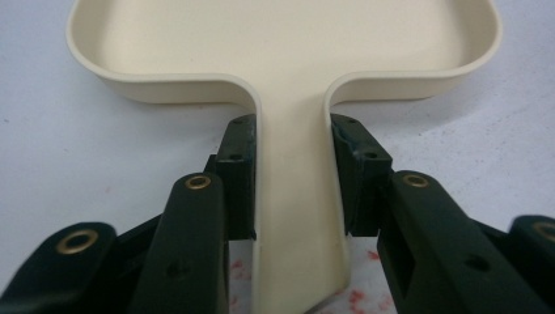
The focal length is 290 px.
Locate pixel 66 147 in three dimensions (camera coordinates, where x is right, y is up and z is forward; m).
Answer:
(-0.091, 0.004, 0.121)

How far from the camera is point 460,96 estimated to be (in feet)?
0.404

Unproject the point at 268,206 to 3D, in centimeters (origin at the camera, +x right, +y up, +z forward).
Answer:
(-0.3, -1.7, 9.8)

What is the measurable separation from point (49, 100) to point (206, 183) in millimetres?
110

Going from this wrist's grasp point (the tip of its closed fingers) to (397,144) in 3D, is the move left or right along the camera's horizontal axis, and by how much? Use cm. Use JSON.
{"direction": "right", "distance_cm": 4.4}

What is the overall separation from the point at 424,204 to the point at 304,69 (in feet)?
0.236

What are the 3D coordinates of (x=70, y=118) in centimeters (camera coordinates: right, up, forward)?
(-9.3, 1.7, 12.6)

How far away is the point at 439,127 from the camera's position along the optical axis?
118mm

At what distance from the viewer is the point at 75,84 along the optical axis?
132 mm

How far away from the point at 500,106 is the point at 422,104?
0.109 feet

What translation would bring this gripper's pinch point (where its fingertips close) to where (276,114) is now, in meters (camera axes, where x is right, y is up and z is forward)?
(-0.005, 0.012, 0.000)

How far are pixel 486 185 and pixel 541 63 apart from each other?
0.223ft

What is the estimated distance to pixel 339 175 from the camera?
0.087 metres

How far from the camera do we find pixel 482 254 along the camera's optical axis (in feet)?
0.169

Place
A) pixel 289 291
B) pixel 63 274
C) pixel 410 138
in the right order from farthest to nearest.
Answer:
pixel 410 138
pixel 289 291
pixel 63 274

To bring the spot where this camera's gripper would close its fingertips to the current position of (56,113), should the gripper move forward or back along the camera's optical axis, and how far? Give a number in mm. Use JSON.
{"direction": "forward", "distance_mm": 19}

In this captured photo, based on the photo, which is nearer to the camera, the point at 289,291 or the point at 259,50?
the point at 289,291

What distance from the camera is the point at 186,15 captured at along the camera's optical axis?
0.130 meters

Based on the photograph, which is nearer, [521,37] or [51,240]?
[51,240]

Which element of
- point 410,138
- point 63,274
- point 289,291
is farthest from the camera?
point 410,138

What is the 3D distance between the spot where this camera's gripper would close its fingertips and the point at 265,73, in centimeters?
3.1

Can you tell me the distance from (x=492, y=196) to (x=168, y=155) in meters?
0.129

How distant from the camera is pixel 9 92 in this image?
132mm

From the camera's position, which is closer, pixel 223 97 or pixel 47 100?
pixel 223 97

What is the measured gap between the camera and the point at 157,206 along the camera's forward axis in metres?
0.110

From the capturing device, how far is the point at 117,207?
111mm
